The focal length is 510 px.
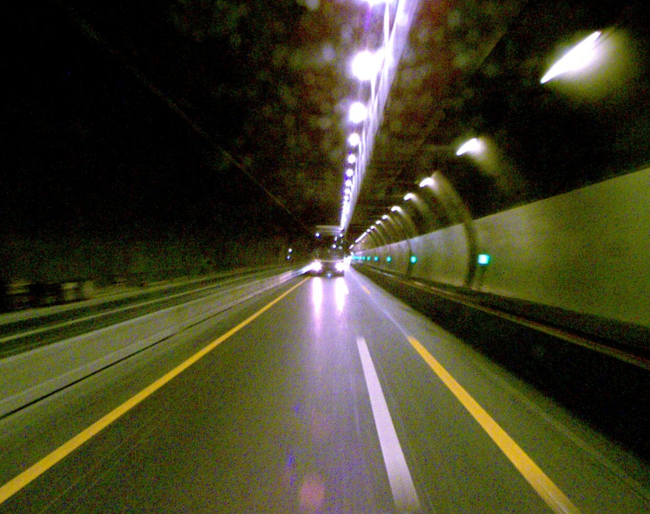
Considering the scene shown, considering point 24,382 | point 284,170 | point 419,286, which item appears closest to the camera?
point 24,382

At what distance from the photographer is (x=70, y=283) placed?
1893cm

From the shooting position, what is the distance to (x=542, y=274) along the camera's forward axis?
49.6 ft

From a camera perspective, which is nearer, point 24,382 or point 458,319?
point 24,382

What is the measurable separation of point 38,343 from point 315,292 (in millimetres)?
13627

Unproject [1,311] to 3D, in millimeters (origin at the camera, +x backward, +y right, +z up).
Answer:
(-14730, -9162, -1552)

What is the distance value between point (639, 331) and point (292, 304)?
10.6 meters

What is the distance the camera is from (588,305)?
1198 cm

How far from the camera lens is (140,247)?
2798 cm

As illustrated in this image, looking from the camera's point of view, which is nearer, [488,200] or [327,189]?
[488,200]

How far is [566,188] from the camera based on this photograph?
12.7m

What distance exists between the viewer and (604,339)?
9091mm

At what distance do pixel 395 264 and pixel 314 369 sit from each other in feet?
157

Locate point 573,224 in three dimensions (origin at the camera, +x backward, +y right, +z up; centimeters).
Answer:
(-1291, 631, 83)

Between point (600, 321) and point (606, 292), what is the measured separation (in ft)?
2.19

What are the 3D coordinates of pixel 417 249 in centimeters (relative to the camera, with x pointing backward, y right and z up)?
(-4018, 725, 60)

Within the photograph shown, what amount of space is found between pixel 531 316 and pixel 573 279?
1563 millimetres

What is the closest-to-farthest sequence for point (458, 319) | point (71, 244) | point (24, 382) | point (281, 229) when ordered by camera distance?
point (24, 382)
point (458, 319)
point (71, 244)
point (281, 229)

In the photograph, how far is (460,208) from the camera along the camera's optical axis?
75.5ft

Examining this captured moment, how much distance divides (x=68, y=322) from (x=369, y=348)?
29.9ft

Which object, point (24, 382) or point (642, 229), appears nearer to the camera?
point (24, 382)

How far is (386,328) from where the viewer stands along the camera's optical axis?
457 inches

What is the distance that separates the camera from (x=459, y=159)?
60.7 feet
